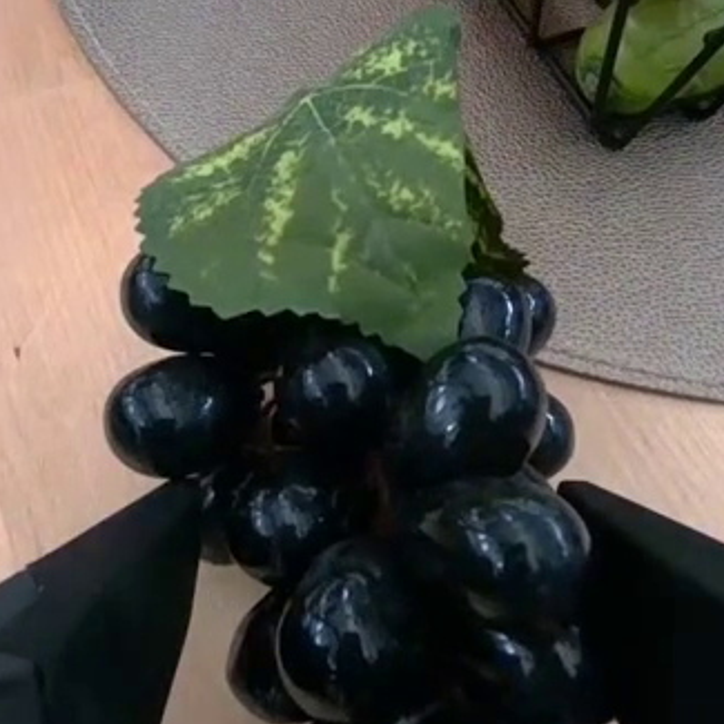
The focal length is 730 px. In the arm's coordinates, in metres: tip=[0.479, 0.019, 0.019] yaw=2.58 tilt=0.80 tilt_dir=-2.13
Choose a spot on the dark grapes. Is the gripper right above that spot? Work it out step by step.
Dark grapes: at (399, 515)
Going straight down, the gripper lands at: (386, 512)
Error right in the image: about 0.000 m
Error up in the image: about -0.007 m
Image right, in the arm's axes = (cos(yaw), sin(yaw)) = (cos(2.58), sin(2.58)) = (-0.846, 0.533)
Image up, in the arm's axes = (-sin(yaw), cos(yaw)) = (-0.533, -0.846)
Move = error right * image right + error up * image up = 0.000 * (-0.846, 0.533) + (-0.007) * (-0.533, -0.846) = (0.004, 0.006) m
Goal = tip + move = (0.479, 0.019) + (0.004, 0.006) = (0.483, 0.025) m
Distance to move = sqrt(0.004^2 + 0.006^2) = 0.007 m
Lined up (within 0.02 m)? 0.007 < 0.02, so yes
